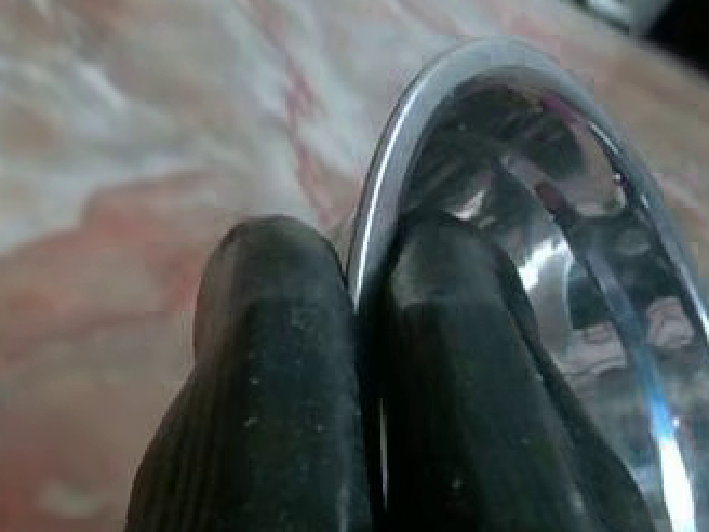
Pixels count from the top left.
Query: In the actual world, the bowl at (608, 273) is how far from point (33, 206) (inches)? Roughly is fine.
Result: 7 in
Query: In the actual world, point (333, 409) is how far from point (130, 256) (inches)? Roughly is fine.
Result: 8 in
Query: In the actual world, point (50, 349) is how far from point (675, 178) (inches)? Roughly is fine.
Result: 19 in
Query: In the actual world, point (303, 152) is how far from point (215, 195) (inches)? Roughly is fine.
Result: 3 in
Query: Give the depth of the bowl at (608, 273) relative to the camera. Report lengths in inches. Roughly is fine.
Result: 8 in
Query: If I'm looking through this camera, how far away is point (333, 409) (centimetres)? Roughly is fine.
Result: 7 cm
